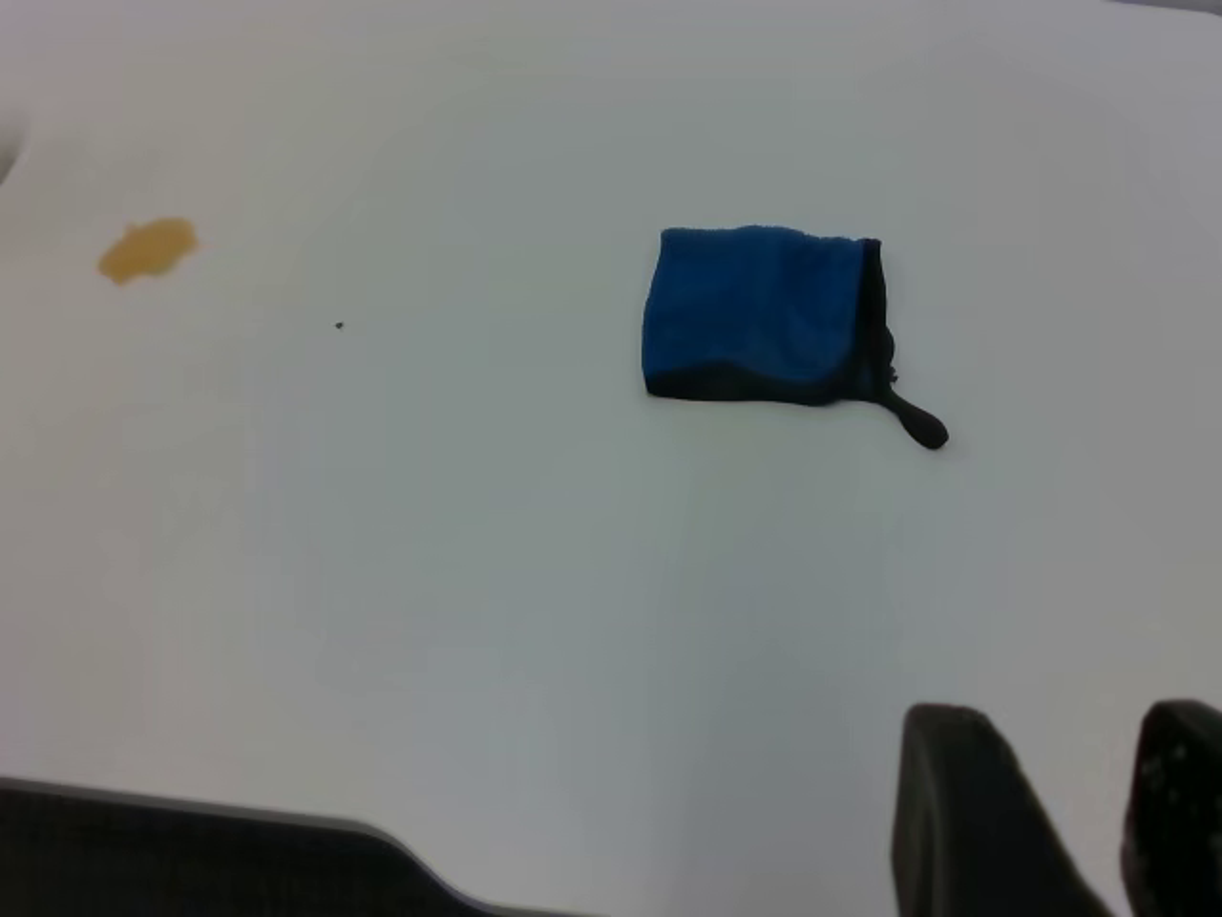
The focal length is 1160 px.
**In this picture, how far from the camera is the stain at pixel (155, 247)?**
It's 623mm away.

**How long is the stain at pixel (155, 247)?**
Around 49mm long.

